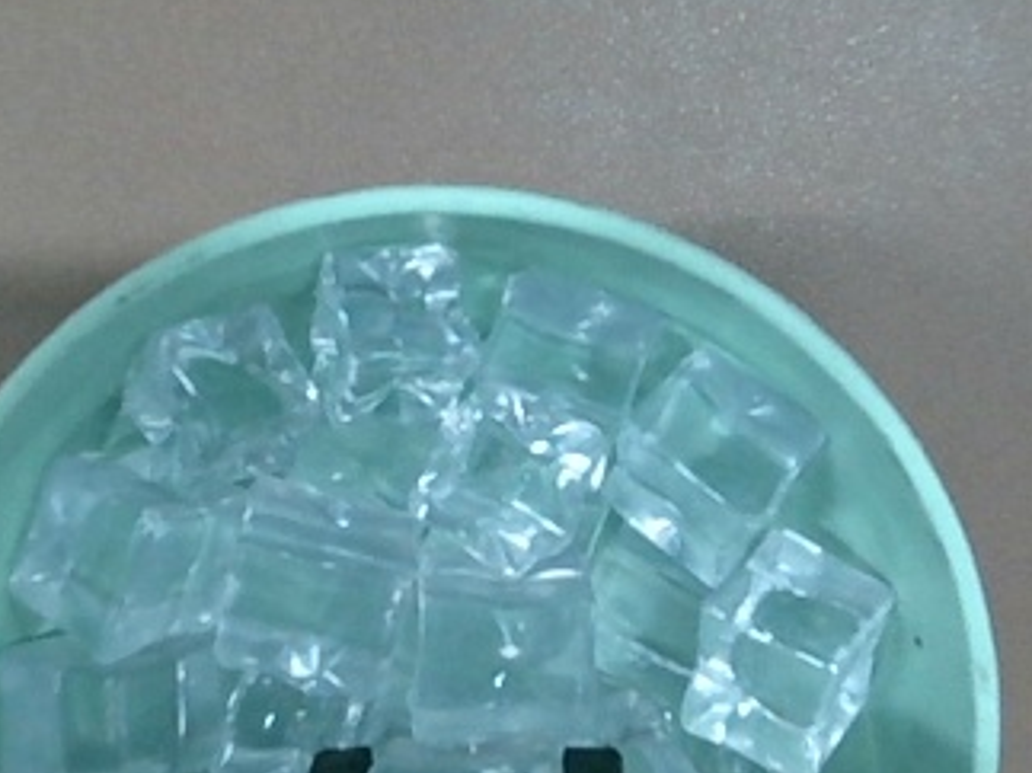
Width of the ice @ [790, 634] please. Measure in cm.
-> 2.4 cm.
